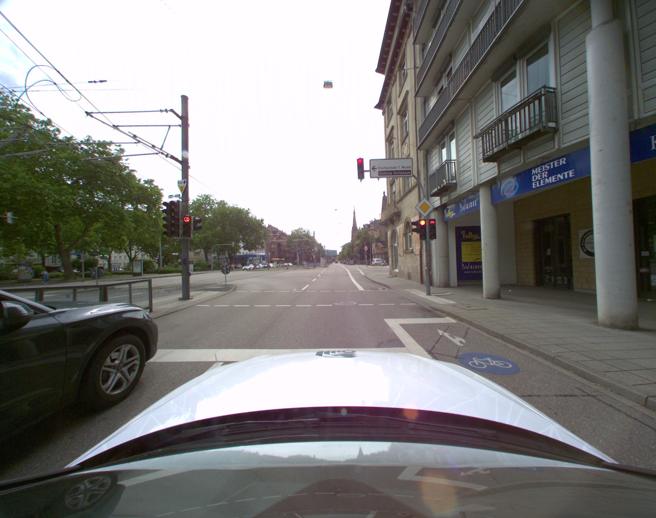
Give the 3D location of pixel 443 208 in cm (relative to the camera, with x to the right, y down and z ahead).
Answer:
(541, -237, 1204)

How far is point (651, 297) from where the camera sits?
7269mm

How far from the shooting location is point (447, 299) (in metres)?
8.70

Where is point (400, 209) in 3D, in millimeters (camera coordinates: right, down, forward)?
(4819, -3364, 17378)

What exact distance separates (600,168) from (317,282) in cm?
1463

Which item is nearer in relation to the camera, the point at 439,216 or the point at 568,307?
the point at 568,307

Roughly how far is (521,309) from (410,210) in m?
9.70

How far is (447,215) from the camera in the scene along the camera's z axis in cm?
1151

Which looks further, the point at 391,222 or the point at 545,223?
the point at 391,222

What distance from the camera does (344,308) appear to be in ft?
25.0

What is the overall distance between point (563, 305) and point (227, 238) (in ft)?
231

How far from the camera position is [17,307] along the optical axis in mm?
1810

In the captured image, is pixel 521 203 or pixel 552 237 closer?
pixel 552 237

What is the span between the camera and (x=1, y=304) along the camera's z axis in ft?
6.29

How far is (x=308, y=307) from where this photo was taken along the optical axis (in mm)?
7727

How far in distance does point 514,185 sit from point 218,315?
367 inches

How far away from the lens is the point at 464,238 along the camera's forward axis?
12281 millimetres

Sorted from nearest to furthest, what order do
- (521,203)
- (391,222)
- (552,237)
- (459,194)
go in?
(459,194)
(552,237)
(521,203)
(391,222)

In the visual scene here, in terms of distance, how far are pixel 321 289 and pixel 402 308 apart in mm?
5997

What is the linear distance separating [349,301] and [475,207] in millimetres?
5901

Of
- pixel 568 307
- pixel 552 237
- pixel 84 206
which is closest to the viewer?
pixel 568 307

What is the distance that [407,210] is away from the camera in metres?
15.9

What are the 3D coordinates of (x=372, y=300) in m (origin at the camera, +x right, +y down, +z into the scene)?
(1.45, 1.55, 8.97)
